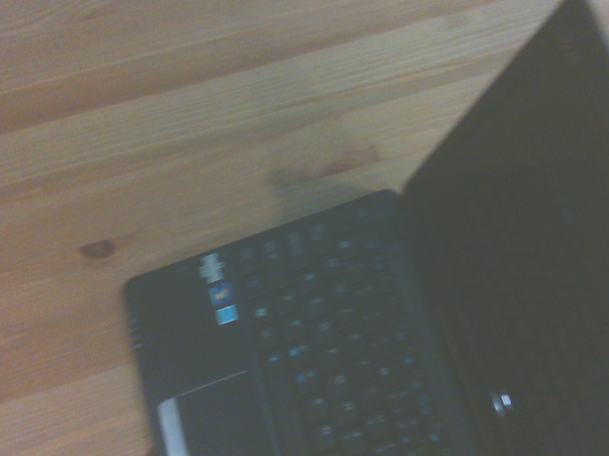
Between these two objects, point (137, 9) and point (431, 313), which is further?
point (137, 9)

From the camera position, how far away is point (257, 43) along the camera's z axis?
0.48m

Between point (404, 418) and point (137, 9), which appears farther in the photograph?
point (137, 9)

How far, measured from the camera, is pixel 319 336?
0.40 meters

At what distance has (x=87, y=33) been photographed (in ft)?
1.57

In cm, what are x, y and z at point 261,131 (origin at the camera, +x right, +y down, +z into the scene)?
(-3.2, -7.1, 45.4)

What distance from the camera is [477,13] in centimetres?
48.4

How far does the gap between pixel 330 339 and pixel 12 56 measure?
12.73 inches

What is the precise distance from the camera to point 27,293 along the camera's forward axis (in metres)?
0.42

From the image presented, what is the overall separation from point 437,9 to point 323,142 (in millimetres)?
144

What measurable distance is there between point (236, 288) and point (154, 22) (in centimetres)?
22.5

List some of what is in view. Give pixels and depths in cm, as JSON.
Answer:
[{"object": "laptop", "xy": [361, 352], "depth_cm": 39.6}]

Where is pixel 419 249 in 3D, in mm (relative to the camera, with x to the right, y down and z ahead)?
(78, 14, 415)

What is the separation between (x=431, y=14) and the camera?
1.588 feet

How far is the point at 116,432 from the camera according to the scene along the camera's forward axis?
0.39 m

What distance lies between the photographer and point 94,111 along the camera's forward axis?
1.504 ft

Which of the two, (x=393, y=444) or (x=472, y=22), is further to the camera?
(x=472, y=22)

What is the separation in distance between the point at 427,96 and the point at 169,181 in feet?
0.66
